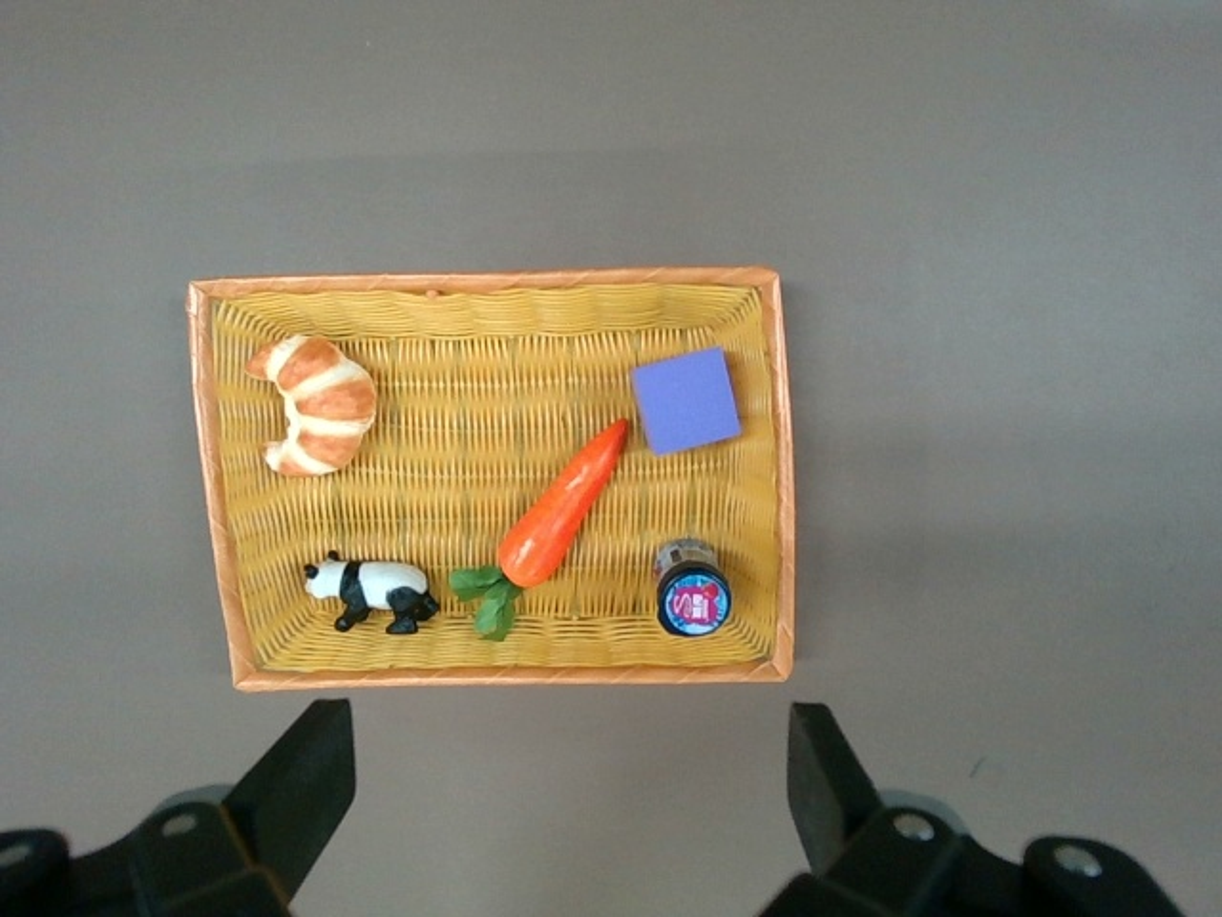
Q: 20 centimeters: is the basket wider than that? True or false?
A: True
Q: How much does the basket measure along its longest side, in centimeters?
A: Around 39.4 centimeters
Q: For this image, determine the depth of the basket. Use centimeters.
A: Around 55.0 centimeters
